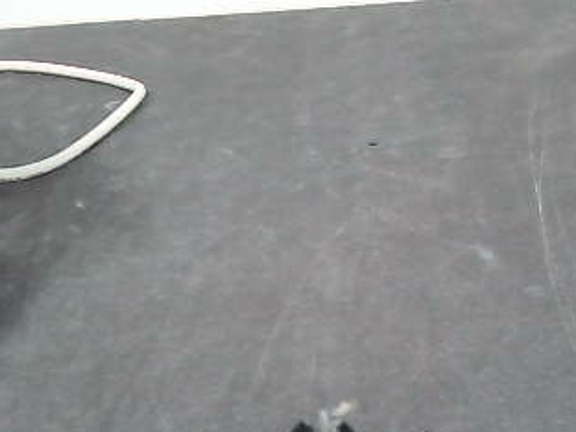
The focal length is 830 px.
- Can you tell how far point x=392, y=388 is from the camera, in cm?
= 31.0
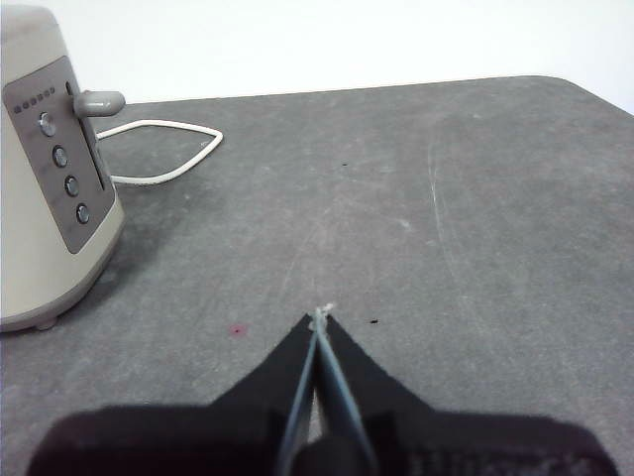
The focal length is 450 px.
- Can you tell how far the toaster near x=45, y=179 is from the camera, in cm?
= 26.9
